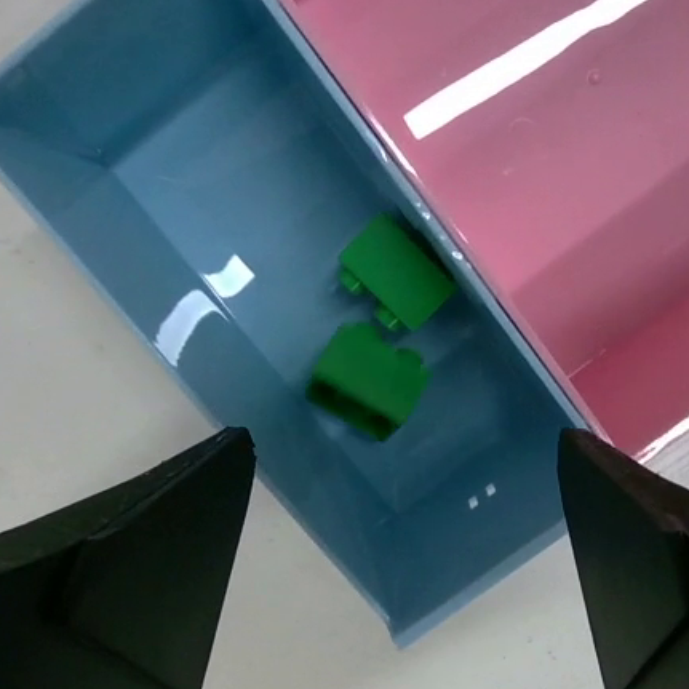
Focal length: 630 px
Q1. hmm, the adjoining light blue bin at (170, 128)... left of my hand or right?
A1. Left!

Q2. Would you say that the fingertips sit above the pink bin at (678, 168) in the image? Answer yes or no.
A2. No.

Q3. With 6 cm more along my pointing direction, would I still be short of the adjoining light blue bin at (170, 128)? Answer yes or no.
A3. yes

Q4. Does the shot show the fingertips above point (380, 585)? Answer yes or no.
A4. Yes.

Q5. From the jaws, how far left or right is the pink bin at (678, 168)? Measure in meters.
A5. From here, 0.093 m to the right.

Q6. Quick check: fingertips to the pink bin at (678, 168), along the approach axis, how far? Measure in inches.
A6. Roughly 4.2 in.

